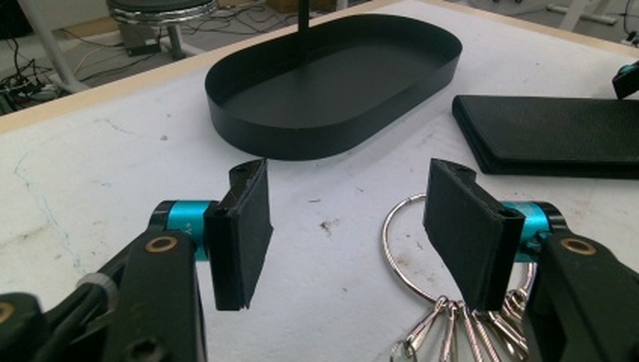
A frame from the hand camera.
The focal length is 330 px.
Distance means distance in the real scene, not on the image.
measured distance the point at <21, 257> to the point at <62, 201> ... 0.042 m
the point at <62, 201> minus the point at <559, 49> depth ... -0.225 m
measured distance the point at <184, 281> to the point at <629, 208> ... 0.290 m
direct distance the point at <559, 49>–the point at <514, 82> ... 0.147 m
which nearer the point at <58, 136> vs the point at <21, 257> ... the point at <21, 257>
